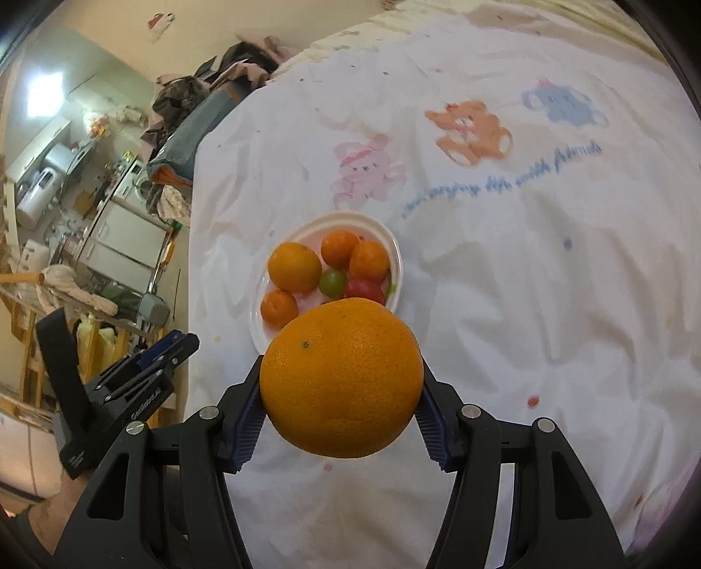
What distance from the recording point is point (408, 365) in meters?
0.089

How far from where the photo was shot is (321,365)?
0.084 metres

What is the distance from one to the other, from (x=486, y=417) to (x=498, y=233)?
19.8 cm

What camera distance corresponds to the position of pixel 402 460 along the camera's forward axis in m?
0.184

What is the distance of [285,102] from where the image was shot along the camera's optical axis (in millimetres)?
557

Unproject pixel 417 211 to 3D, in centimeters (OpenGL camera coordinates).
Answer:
(8.2, 8.5, -27.0)

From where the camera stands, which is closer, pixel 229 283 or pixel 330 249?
pixel 330 249

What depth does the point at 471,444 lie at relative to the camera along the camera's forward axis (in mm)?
60

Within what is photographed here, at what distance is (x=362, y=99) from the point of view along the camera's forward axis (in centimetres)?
42.0

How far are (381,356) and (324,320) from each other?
2.5cm

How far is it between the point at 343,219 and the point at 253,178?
0.271m

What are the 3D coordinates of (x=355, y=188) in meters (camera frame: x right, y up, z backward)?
(0.022, 0.140, -0.348)

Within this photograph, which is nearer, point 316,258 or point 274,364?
point 274,364

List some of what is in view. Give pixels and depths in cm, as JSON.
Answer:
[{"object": "plate", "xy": [259, 324], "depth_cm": 31.8}]

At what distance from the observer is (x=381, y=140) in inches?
13.98

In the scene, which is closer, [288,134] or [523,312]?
[523,312]

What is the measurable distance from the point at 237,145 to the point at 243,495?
64.6cm

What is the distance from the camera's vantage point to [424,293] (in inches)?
9.63
